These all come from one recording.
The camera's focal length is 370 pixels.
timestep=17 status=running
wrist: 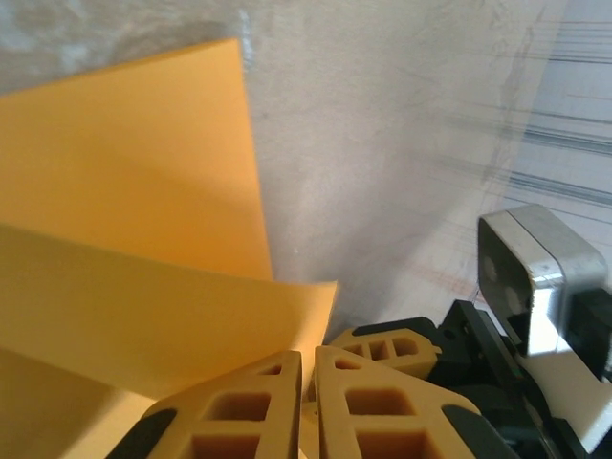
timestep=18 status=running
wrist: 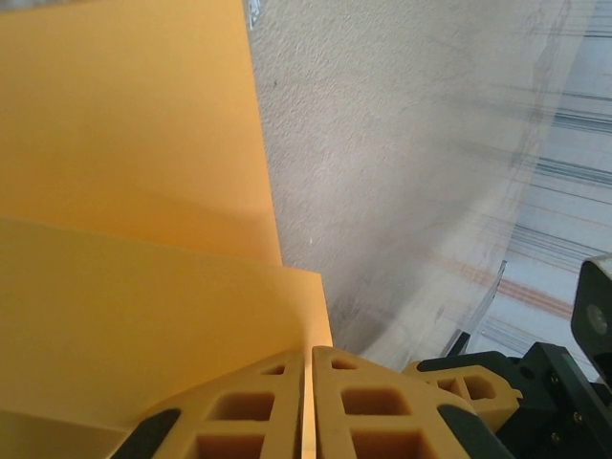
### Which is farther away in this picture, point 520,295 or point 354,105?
point 520,295

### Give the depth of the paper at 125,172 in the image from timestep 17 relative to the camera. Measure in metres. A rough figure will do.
0.07 meters

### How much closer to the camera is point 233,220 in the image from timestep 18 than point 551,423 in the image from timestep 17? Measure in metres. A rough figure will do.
0.04 meters

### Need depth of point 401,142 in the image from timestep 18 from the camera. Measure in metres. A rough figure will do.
0.14 meters

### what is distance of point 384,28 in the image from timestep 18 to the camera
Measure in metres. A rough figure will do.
0.11 meters

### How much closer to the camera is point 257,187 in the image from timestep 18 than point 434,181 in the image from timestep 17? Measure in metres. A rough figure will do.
0.15 meters

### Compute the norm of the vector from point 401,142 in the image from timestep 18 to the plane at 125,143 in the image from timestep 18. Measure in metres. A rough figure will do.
0.11 meters

